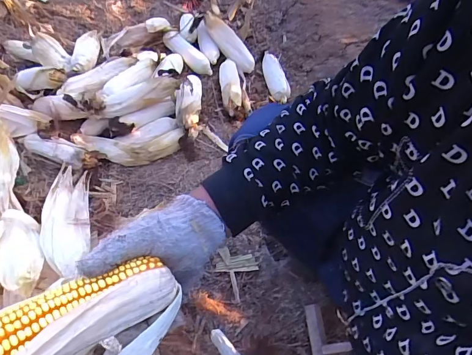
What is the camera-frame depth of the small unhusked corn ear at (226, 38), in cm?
119.5
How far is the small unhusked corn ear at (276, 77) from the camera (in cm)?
117.4
